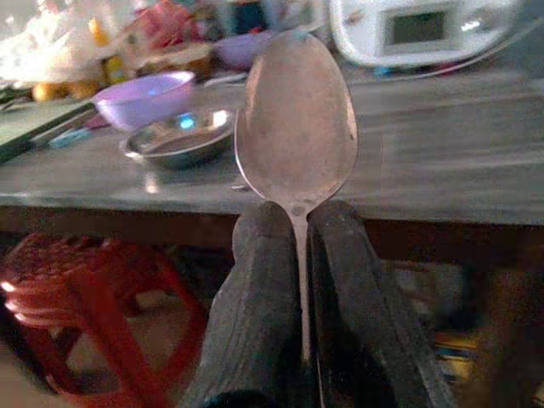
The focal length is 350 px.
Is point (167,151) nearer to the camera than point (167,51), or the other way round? point (167,151)
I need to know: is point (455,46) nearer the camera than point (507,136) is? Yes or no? no
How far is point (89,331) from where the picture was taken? around 672mm
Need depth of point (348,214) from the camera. around 90mm
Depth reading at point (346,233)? around 77mm
